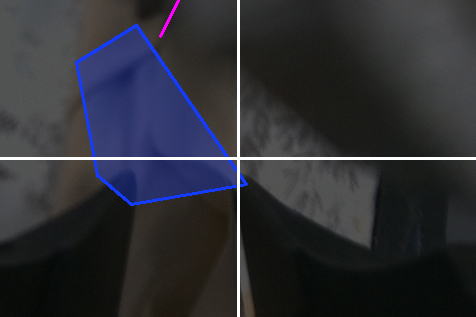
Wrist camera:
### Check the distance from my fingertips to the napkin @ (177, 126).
around 48 mm

